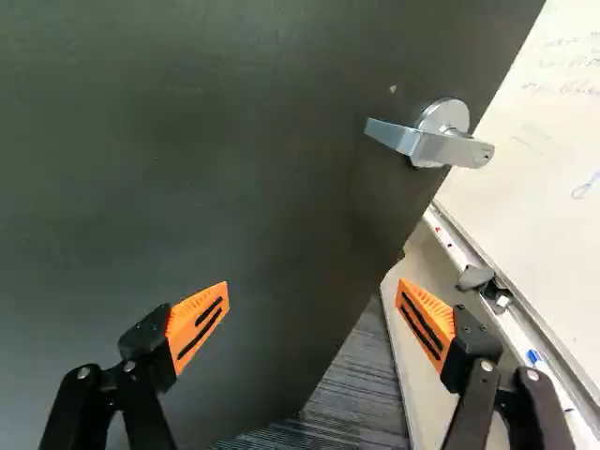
The silver lever handle at pixel 430,145 from point 165,216, distance?
Options: 26.7 cm | 43.1 cm

26.7 cm

Is point 549,301 at a shallower depth than point 335,96?
Options: Yes | No

No

Need the farther of point 383,104 and point 166,172 from the camera.
Options: point 166,172 | point 383,104

point 383,104

Point 165,216 and point 166,137: which one is nearer to the camera?
Options: point 165,216 | point 166,137

point 166,137

How much more distant than point 165,433 is the silver lever handle at pixel 430,145?
Options: 4.6 cm | 12.8 cm | 21.5 cm | 7.6 cm

12.8 cm

